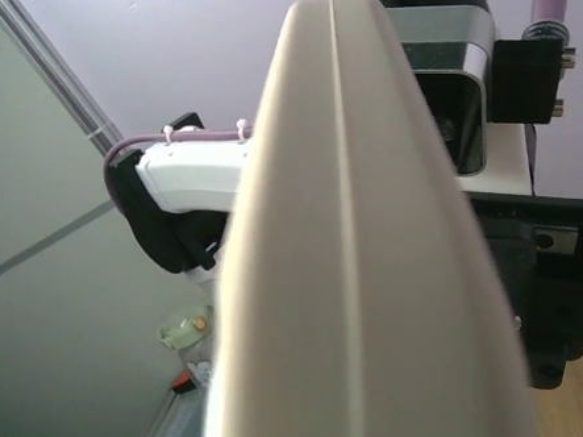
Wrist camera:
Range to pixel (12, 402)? 118.7 centimetres
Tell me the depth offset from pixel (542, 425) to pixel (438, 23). -38.4 centimetres
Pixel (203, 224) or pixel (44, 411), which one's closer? Pixel (203, 224)
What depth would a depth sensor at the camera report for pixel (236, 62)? 73.3 centimetres
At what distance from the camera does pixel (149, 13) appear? 72.9 centimetres
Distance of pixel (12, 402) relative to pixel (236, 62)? 94.7 centimetres
